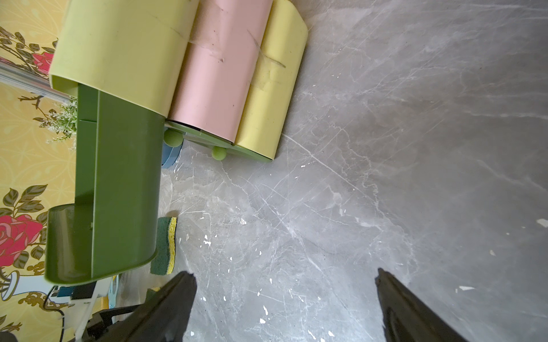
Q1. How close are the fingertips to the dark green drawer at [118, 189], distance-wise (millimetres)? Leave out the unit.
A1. 143

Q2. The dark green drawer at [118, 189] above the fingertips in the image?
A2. yes

